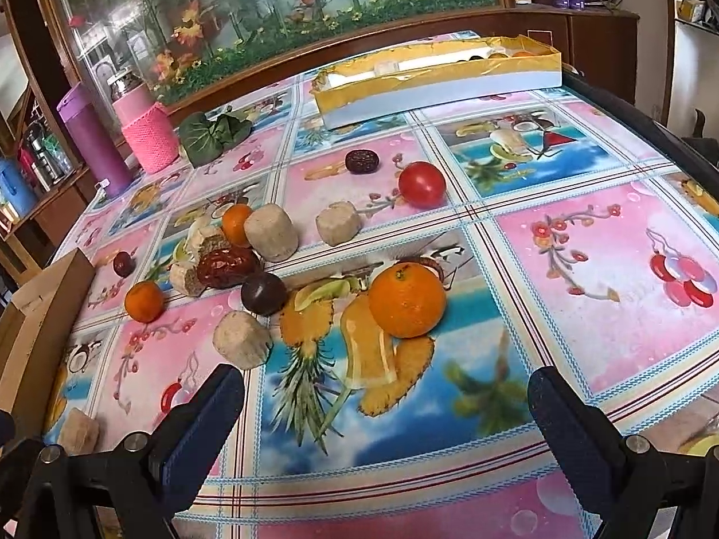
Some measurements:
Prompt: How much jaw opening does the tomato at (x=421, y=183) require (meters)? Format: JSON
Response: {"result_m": 0.032}

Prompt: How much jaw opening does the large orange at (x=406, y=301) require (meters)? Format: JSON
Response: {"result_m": 0.036}

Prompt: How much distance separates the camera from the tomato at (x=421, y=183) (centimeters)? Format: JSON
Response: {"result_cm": 22.0}

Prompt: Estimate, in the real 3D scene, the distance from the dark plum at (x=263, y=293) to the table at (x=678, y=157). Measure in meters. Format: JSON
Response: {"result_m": 0.328}

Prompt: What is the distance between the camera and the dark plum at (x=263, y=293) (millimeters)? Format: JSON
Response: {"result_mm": 190}

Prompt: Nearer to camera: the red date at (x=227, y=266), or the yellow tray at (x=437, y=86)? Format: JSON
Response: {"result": "red date"}

